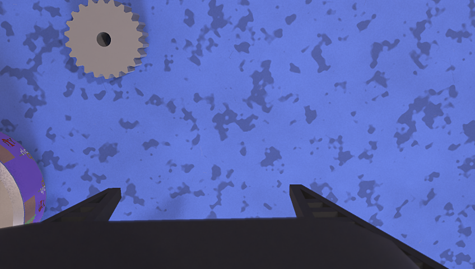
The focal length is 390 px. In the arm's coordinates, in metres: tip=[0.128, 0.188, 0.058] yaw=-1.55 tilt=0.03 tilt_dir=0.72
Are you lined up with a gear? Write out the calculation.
Gear: at (94, 36)
Spot straight below the gripper: (218, 130)
Error right in the image ≈ -0.067 m
Error up in the image ≈ 0.058 m
Image right, in the arm's axes = (cos(yaw), sin(yaw)) = (cos(-1.55), sin(-1.55)) = (0.021, -1.000)
Image up, in the arm's axes = (-sin(yaw), cos(yaw)) = (1.000, 0.021)
Move = error right · image right + error up · image up = -0.067 · (0.021, -1.000) + 0.058 · (1.000, 0.021) = (0.057, 0.068) m
Target = tip + move = (0.128, 0.188) + (0.057, 0.068) = (0.185, 0.256) m
Length of the move = √(0.057² + 0.068²) = 0.089 m
Lined up (within 0.02 m)? 0.089 ≥ 0.02, so no
